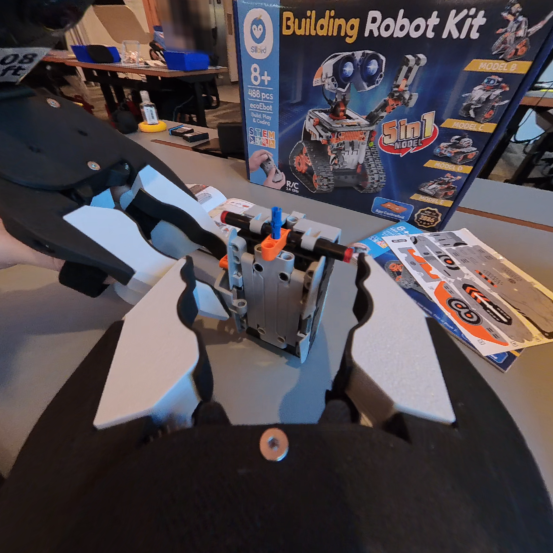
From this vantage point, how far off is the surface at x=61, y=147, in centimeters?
12.9 centimeters
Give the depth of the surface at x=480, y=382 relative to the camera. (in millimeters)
66 millimeters
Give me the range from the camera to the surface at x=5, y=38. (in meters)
0.093 meters
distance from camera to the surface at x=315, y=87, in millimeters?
299 millimeters
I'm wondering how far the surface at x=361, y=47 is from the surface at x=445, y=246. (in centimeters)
24.7 centimeters
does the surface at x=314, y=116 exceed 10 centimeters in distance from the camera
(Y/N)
Y
